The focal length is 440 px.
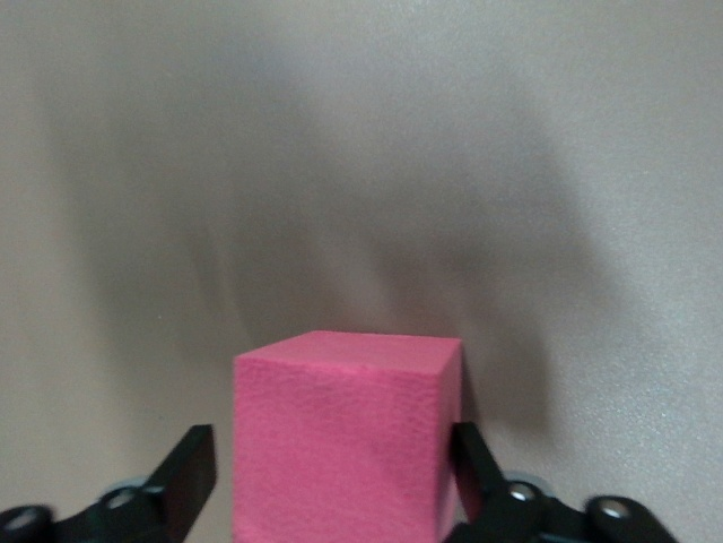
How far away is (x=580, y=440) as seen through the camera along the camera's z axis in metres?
0.150

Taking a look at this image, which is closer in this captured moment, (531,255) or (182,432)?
(531,255)

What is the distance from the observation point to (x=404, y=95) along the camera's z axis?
0.558 ft

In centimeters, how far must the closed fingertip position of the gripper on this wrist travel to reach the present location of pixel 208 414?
7.0

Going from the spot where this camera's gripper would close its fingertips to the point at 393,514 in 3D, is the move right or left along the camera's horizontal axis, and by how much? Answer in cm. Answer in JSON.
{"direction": "right", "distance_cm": 1.8}

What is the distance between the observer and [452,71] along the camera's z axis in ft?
0.540

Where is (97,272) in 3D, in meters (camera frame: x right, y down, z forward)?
(-0.135, -0.001, 0.220)

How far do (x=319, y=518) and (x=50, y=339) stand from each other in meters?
0.199

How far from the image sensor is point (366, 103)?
0.575 ft

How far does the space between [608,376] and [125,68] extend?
0.253m

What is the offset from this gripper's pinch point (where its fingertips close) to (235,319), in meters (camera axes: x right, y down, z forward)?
(-0.046, -0.039, 0.030)

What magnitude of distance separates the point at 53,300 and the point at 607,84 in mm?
273

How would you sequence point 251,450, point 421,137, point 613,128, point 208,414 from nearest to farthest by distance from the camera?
point 251,450 → point 613,128 → point 421,137 → point 208,414

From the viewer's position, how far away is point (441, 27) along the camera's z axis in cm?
16.6

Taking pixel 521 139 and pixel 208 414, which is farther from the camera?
pixel 208 414

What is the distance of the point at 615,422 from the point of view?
147 millimetres

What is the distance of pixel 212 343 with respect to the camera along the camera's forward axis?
198 mm

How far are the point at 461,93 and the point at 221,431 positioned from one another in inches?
6.87

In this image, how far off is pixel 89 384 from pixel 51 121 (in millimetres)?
141

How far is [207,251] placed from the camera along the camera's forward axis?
0.653ft

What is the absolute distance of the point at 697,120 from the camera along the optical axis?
0.458 ft

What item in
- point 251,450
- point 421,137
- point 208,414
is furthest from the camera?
point 208,414

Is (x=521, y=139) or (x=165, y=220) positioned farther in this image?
(x=165, y=220)

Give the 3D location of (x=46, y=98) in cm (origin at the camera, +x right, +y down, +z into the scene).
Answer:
(-17.0, -9.4, 23.3)

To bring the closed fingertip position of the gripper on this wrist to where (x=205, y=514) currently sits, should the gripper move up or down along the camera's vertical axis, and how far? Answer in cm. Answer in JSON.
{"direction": "down", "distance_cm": 5.1}

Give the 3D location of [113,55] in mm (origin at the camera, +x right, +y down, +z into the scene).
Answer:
(-126, -109, 218)

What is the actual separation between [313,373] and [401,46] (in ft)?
0.432
